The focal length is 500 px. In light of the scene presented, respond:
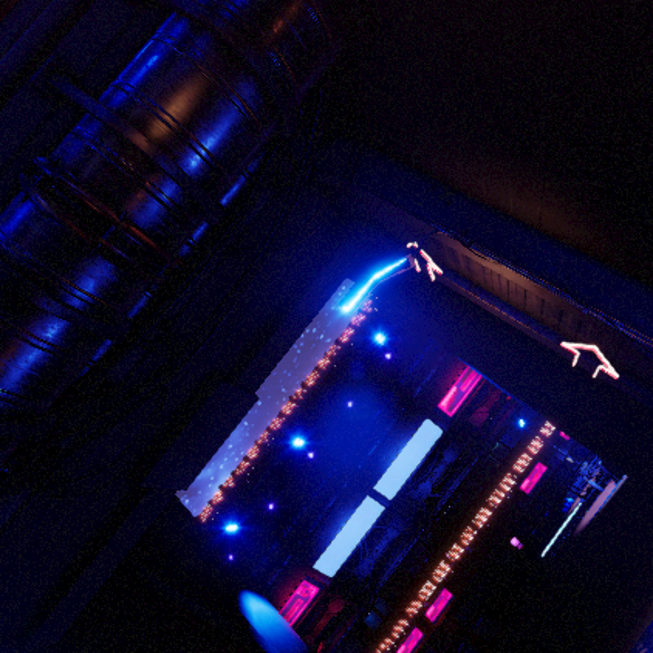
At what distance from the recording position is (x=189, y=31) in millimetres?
5848

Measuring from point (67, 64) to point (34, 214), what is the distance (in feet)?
6.30

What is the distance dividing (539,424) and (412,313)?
76.4 feet

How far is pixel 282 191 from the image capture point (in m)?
10.1

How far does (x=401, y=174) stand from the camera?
912 cm

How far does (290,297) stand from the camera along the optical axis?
12.2 m

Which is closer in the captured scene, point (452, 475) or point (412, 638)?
point (452, 475)

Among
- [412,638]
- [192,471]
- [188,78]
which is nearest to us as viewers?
[188,78]

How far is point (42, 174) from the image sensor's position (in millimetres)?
5741

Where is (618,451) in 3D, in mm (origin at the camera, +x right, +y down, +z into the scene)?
(10399, 4458, 16708)

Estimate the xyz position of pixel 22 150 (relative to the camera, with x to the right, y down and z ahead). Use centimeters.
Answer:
(-365, -210, 640)

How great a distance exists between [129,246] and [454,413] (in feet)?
73.0

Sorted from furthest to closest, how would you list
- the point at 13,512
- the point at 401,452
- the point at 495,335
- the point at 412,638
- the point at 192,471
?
the point at 412,638 > the point at 401,452 > the point at 495,335 > the point at 192,471 > the point at 13,512

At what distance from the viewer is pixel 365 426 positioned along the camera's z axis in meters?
26.0

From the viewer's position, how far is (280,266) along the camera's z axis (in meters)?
11.3

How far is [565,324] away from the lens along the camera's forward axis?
28.2 ft

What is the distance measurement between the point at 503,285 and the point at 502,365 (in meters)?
9.64

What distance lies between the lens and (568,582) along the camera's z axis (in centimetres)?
1524

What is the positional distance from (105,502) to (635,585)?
11.2 meters

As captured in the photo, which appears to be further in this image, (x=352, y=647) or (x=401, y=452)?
(x=352, y=647)

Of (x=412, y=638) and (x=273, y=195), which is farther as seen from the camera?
(x=412, y=638)

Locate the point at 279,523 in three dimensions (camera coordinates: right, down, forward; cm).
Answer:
(-247, 1079, 2650)

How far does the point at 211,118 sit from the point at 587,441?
1693cm
